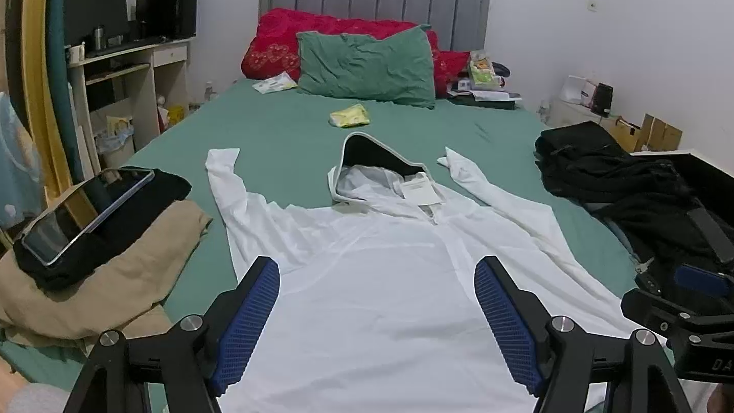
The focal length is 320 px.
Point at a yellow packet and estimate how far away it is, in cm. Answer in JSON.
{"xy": [353, 116], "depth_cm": 97.1}
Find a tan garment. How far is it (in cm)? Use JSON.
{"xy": [123, 293], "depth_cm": 25.4}
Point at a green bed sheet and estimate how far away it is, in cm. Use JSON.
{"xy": [288, 143], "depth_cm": 79.9}
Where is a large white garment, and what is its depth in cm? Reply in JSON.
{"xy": [376, 363], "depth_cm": 28.2}
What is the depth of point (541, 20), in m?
1.84
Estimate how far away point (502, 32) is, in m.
1.88
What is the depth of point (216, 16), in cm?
164.3
